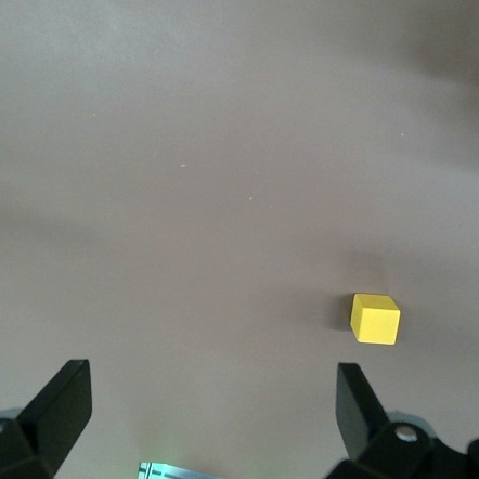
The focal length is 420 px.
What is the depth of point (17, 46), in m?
0.53
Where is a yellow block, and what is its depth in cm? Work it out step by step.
Location: (376, 311)
Edge pixels: (351, 317), (399, 320)
Span in pixels = √((399 − 351)² + (320 − 317)²) = 48 px
Real span ≈ 6.1 cm
Depth = focal length × real span / span in pixels = 420 × 6.1 / 48 = 53.4 cm
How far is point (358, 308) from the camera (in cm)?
57.0
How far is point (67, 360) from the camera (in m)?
0.63
